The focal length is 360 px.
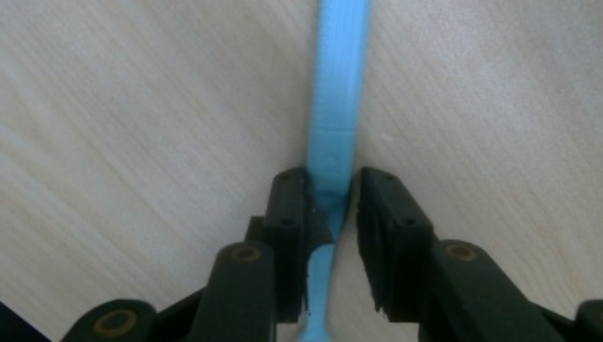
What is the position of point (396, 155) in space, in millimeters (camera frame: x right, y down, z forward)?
(28, -5, 104)

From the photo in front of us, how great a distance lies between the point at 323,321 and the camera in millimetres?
119

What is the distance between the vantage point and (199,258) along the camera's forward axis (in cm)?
12.0

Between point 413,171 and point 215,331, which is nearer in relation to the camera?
point 215,331

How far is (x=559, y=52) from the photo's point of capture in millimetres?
92

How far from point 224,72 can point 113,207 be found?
5.8cm

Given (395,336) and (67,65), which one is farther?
(395,336)

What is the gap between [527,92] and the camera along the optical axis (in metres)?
0.096

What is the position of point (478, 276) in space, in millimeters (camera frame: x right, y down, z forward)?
(29, 17, 57)

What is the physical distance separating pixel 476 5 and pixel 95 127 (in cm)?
11.0

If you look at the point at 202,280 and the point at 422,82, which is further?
the point at 202,280

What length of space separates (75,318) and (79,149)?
7.1cm

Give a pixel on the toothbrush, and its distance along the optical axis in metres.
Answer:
(339,75), 0.082 metres

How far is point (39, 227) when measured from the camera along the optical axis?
0.385 feet

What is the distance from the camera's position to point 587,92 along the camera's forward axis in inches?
3.77

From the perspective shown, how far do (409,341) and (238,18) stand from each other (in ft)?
0.405

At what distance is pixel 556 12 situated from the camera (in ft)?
0.291

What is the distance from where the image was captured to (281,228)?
2.62 inches
